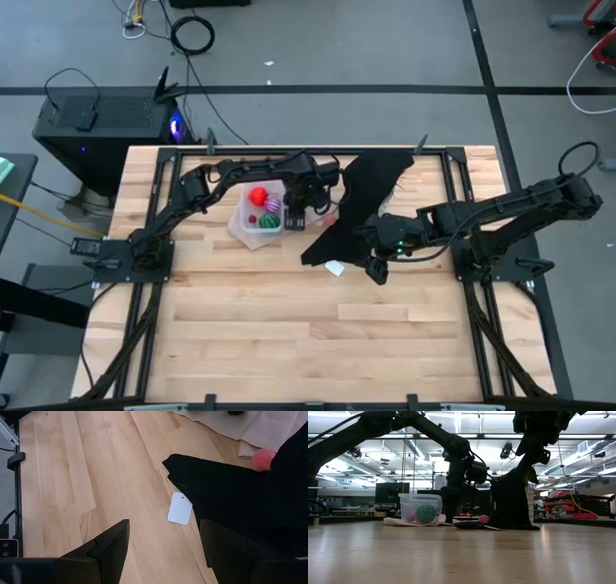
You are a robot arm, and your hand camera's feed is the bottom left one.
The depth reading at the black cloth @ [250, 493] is 234 millimeters.
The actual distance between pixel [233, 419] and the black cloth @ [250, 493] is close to 142 millimeters.
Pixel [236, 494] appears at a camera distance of 241 millimeters.
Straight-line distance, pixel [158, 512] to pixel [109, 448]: 190 millimeters.
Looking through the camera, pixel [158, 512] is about 275 millimeters away.
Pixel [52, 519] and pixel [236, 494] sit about 370 millimeters from each other.
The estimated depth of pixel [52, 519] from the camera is 343 millimeters.
